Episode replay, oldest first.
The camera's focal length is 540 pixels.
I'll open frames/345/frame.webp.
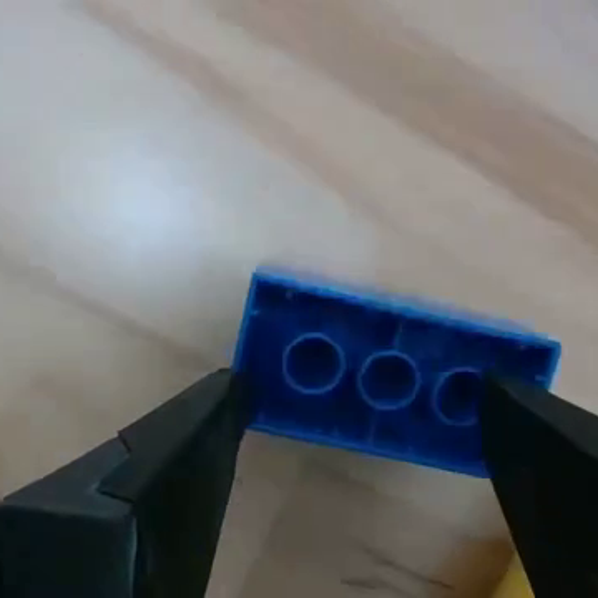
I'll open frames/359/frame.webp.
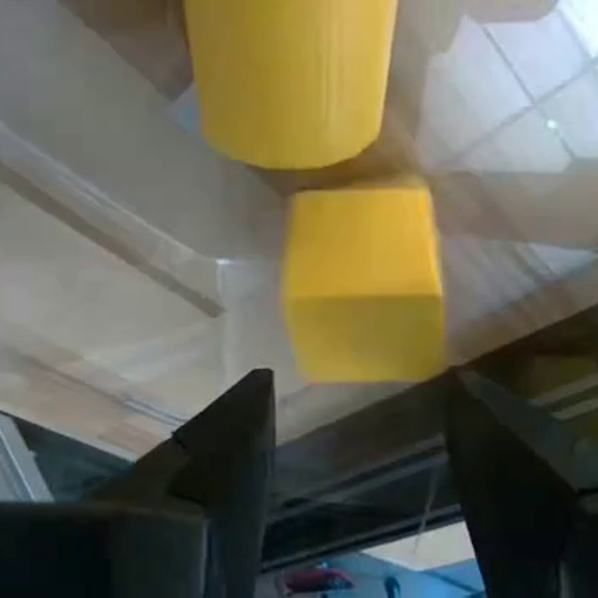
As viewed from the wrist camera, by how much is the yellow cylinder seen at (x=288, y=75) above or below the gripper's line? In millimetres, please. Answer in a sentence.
In the eye-in-hand camera, the up/down gap between the gripper's aim and the yellow cylinder seen at (x=288, y=75) is 59 millimeters up.
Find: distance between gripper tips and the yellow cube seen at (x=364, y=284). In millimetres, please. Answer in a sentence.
The yellow cube seen at (x=364, y=284) is located 23 millimeters from the end effector's fingertips.
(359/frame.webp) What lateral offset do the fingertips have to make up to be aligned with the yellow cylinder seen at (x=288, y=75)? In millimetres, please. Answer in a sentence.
Lining my fingers up with the yellow cylinder seen at (x=288, y=75) takes a sideways move of 13 millimeters to the left.
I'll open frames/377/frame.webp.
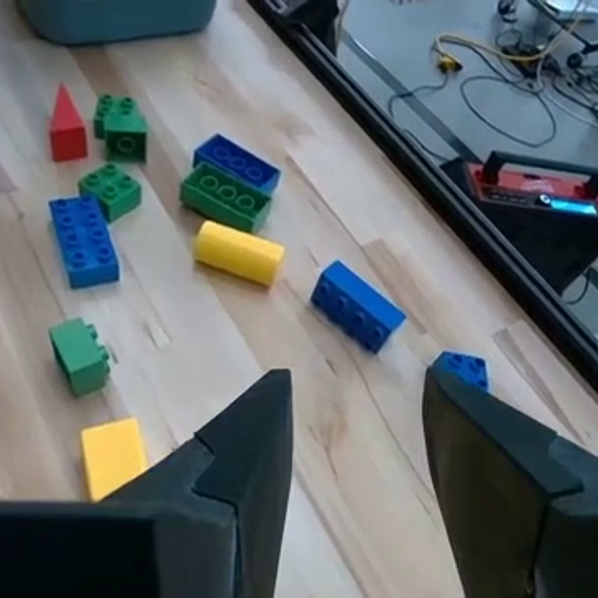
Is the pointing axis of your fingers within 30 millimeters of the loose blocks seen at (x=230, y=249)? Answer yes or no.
No.
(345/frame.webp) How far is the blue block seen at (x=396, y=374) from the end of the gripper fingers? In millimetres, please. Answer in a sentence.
The distance from the fingertips to the blue block seen at (x=396, y=374) is 9 millimeters.
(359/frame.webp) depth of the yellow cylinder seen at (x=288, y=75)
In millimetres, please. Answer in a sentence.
The estimated depth of the yellow cylinder seen at (x=288, y=75) from the camera is 78 millimeters.
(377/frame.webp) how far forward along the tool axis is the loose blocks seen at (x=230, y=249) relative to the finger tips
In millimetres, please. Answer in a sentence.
Only counting the approach direction, the loose blocks seen at (x=230, y=249) are forward of the fingertip plane by 272 millimeters.
